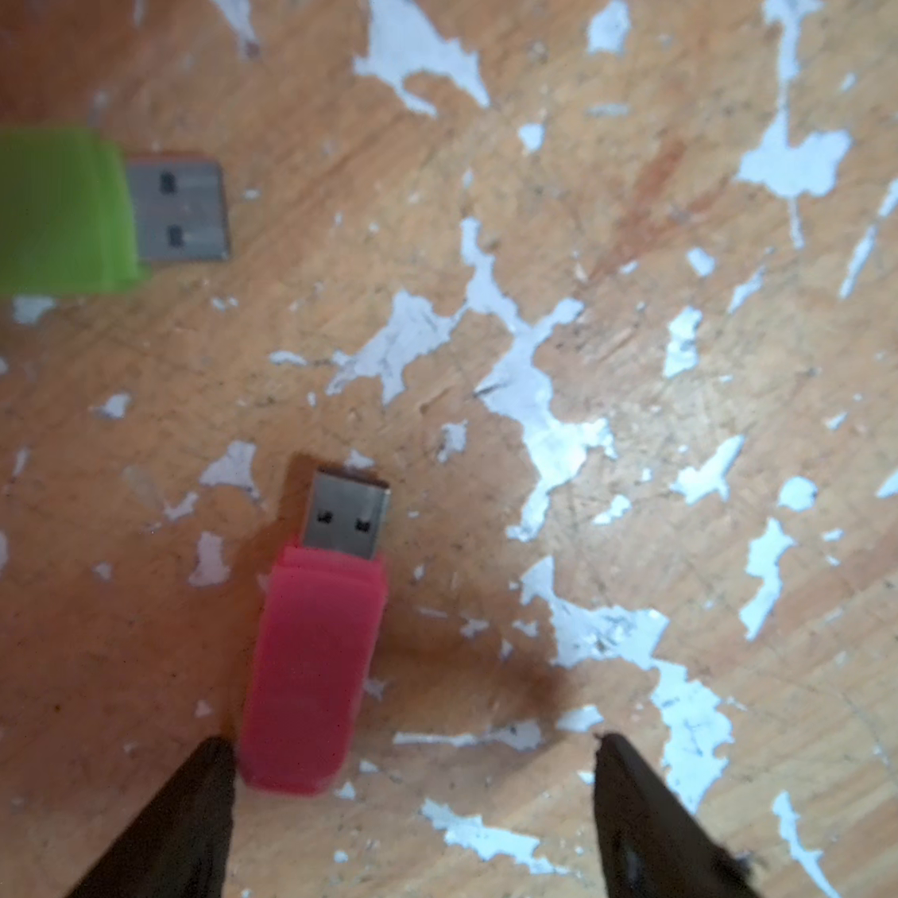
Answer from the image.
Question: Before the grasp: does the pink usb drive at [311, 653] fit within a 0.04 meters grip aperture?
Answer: yes

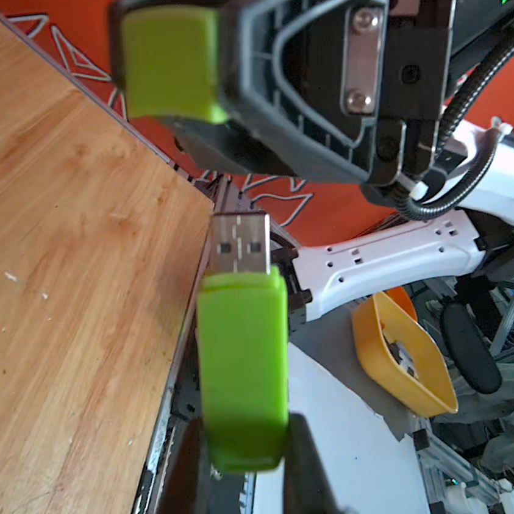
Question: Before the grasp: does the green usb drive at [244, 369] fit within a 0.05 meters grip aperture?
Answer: yes

